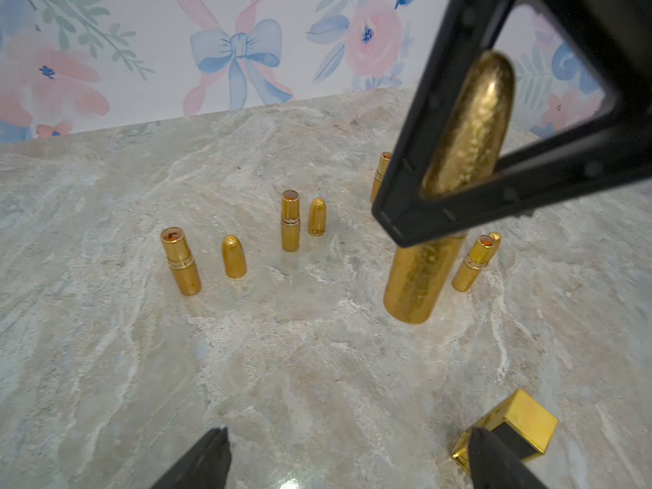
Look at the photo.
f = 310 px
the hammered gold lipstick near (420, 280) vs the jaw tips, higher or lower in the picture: higher
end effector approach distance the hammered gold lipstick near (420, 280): 0.8 in
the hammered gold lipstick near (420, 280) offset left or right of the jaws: 0.9 in right
